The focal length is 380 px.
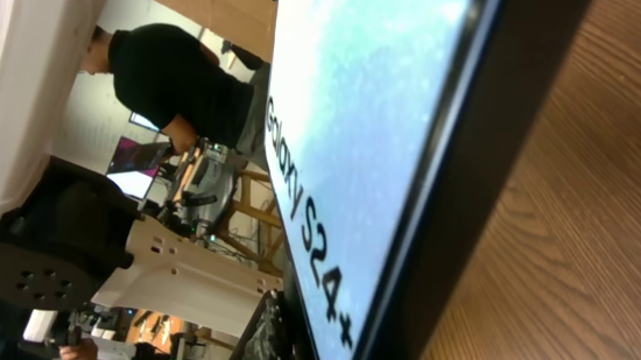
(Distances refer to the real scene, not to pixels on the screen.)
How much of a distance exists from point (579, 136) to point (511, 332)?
206 mm

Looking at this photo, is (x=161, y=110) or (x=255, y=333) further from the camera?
(x=161, y=110)

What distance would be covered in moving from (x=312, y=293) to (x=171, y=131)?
4.787 ft

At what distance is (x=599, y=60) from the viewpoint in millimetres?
394

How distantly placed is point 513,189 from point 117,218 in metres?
0.399

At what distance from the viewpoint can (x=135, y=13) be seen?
2982mm

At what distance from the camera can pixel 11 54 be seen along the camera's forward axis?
0.590ft

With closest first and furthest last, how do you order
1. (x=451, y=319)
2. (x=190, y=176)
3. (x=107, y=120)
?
(x=451, y=319) < (x=190, y=176) < (x=107, y=120)

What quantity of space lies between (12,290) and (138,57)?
1.259m

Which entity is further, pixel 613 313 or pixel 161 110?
pixel 161 110

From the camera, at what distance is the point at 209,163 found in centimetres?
224.3

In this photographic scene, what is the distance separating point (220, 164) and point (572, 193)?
6.348 ft

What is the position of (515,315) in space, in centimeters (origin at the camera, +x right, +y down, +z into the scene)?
(19.1, 13.2, 37.7)

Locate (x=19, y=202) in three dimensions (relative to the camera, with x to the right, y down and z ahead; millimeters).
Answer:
(-195, 14, 236)

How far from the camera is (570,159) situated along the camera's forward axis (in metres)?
0.384

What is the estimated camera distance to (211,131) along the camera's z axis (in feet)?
4.935

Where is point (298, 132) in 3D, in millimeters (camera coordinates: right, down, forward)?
(-4, -9, 73)

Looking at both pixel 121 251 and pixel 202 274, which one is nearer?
pixel 121 251

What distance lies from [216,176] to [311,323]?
209.2 cm

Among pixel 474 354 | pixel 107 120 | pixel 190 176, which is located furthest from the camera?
pixel 107 120

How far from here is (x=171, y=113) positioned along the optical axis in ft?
4.547

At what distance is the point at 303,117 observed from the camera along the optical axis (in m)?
0.070

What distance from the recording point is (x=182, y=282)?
30.8 centimetres
